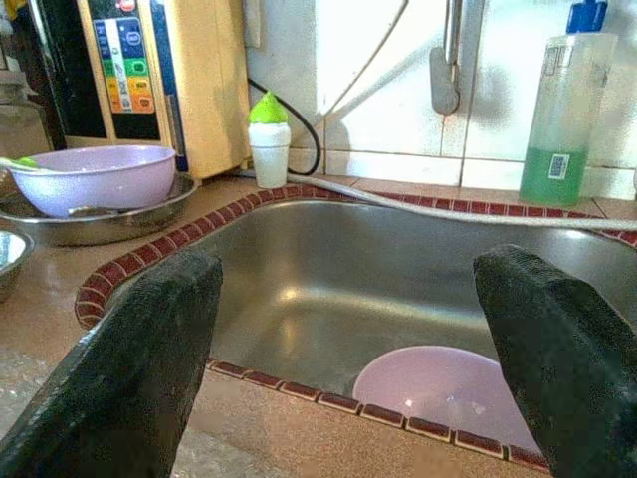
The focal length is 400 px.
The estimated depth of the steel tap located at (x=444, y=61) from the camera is 16 in.
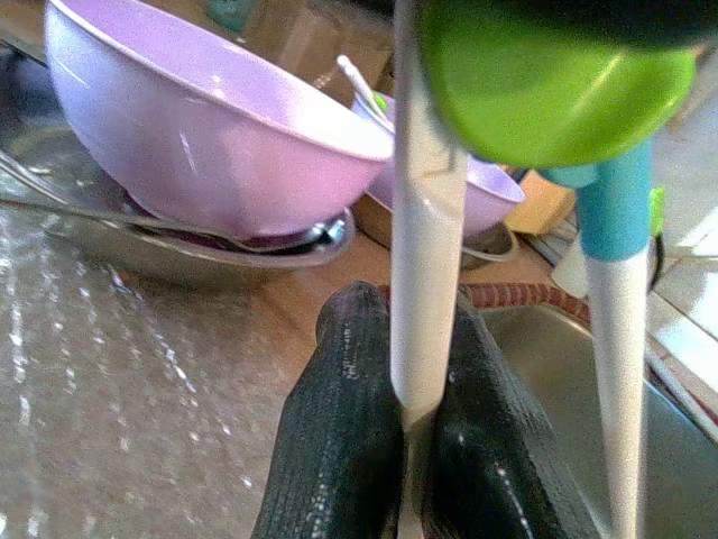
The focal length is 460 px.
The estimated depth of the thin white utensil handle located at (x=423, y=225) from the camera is 2 in.
